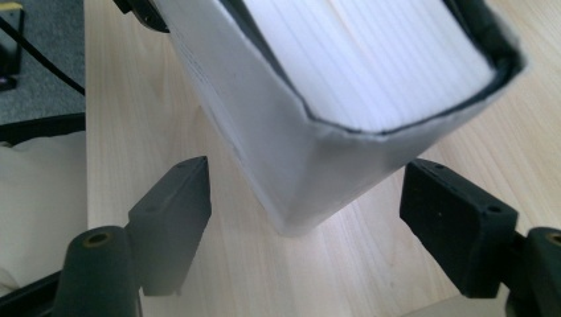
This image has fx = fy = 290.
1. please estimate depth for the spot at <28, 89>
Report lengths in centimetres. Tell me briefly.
Roughly 103.0 centimeters from the viewpoint.
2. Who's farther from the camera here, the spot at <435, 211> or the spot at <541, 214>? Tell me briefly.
The spot at <541, 214>, I'd say.
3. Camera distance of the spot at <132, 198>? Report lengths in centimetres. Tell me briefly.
The camera is 24.7 centimeters from the spot at <132, 198>.
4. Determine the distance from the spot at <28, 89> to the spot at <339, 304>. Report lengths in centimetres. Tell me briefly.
Straight line: 130.1 centimeters.
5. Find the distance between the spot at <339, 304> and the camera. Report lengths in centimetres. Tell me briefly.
It's 22.4 centimeters away.
